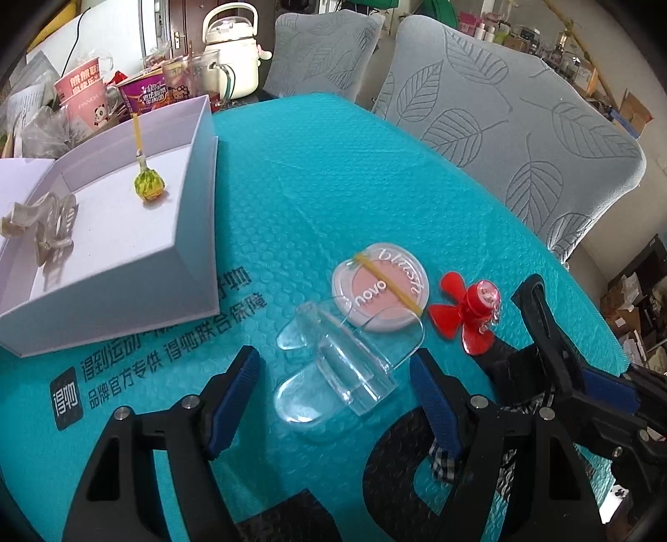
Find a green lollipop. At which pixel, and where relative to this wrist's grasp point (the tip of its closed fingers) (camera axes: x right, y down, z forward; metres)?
[148,184], offset (-0.147, -0.113, 0.025)

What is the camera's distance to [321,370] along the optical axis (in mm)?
120

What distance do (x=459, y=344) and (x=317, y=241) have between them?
0.359 ft

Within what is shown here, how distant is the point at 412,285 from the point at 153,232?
0.606 feet

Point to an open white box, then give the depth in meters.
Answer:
(200,200), 0.136 meters

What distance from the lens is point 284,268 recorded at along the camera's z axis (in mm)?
151

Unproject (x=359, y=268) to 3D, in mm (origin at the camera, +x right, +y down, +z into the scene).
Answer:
(15, -7, 142)

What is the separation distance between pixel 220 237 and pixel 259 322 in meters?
0.070

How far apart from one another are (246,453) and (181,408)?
0.156ft

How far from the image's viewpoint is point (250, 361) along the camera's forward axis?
4.08 inches

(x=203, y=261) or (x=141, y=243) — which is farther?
(x=141, y=243)

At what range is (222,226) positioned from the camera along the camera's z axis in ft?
0.546

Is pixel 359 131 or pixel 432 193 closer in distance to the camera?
pixel 432 193

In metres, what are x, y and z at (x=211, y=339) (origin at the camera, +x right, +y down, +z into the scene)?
(-0.065, 0.031, 0.123)

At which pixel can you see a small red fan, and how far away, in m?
(471, 313), 0.127 m

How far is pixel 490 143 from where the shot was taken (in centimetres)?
27.9

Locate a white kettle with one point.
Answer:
(234, 54)

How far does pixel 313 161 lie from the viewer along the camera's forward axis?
213 mm

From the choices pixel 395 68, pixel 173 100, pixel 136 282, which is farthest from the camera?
pixel 395 68

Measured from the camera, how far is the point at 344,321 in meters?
0.134

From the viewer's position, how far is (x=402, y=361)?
127mm

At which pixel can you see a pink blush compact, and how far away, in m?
(379, 288), 0.135 m
